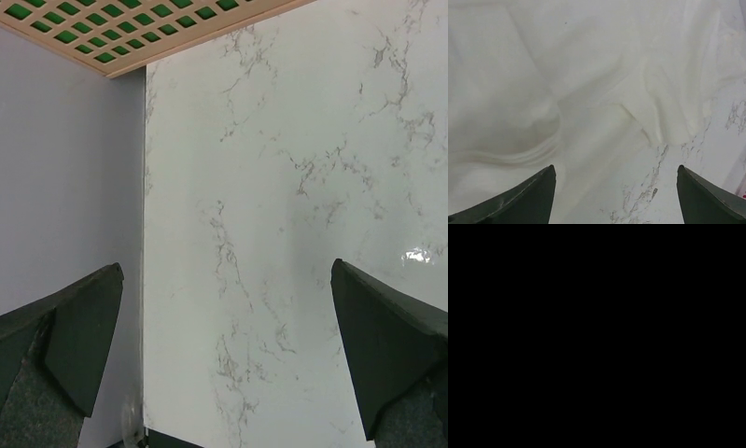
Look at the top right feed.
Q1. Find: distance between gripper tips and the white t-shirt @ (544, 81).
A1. about 112 mm

